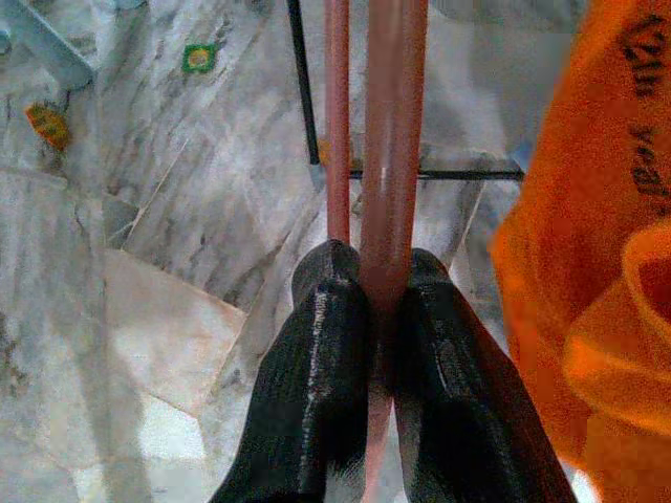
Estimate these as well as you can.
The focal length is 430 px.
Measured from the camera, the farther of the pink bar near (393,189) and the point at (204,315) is the point at (204,315).
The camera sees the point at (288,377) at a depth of 60 mm.
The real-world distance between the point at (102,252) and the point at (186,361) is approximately 281 mm.
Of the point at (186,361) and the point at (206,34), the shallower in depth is the point at (186,361).
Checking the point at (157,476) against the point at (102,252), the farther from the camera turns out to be the point at (102,252).
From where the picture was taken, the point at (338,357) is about 60 mm away.
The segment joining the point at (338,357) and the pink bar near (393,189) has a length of 29 mm.
